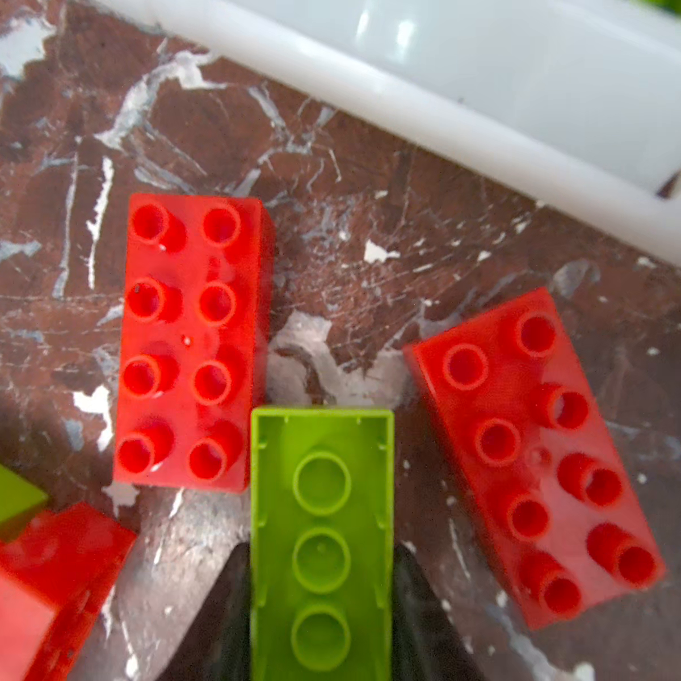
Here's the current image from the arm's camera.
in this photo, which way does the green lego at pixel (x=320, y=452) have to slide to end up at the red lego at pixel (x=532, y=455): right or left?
right
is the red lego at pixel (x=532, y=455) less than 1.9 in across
yes
